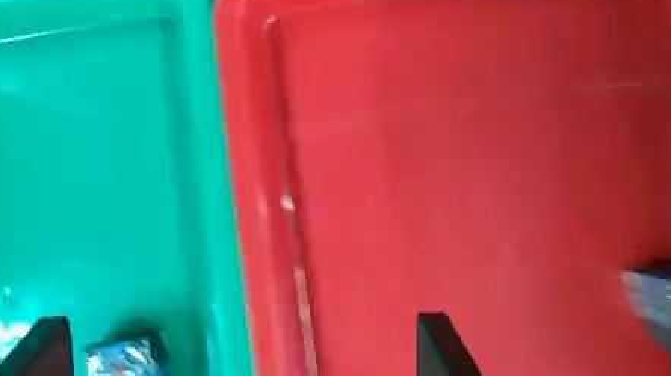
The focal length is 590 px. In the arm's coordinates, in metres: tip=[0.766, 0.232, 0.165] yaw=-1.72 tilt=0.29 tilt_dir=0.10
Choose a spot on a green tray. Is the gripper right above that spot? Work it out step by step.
Green tray: pixel (12, 159)
Spot straight below the gripper: (286, 267)
Gap right in the picture ≈ -0.153 m
Gap up in the picture ≈ 0.057 m
Picture right, in the arm's axes = (cos(yaw), sin(yaw)) = (cos(-1.72), sin(-1.72)) = (-0.149, -0.989)
Picture up, in the arm's axes = (-sin(yaw), cos(yaw)) = (0.989, -0.149)
Move = gap right × picture right + gap up × picture up = -0.153 × (-0.149, -0.989) + 0.057 × (0.989, -0.149) = (0.079, 0.143) m
New position = tip + move = (0.766, 0.232) + (0.079, 0.143) = (0.845, 0.375) m
Distance to move = √(0.079² + 0.143²) = 0.163 m
Lined up (within 0.02 m)? 0.163 ≥ 0.02, so no
